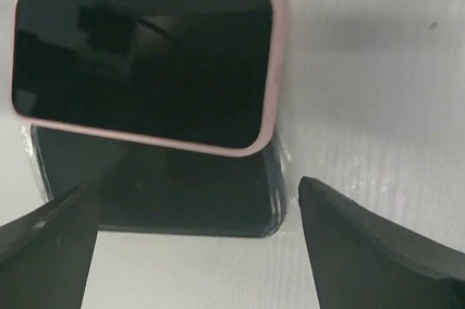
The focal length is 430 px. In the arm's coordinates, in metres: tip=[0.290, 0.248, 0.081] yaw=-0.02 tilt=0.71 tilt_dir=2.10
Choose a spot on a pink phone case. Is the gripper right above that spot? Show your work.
Pink phone case: pixel (278, 40)
Where the gripper would land: (245, 148)
Offset right in the picture ≈ 0.011 m
Offset up in the picture ≈ 0.047 m
Picture right, in the arm's axes = (cos(yaw), sin(yaw)) = (cos(-0.02), sin(-0.02)) = (1.000, -0.020)
Picture up, in the arm's axes = (-sin(yaw), cos(yaw)) = (0.020, 1.000)
Move = offset right × picture right + offset up × picture up = 0.011 × (1.000, -0.020) + 0.047 × (0.020, 1.000) = (0.012, 0.047) m
Target = tip + move = (0.290, 0.248) + (0.012, 0.047) = (0.302, 0.295) m
Distance to move = √(0.012² + 0.047²) = 0.049 m
Lined up (within 0.02 m)? 0.049 ≥ 0.02, so no
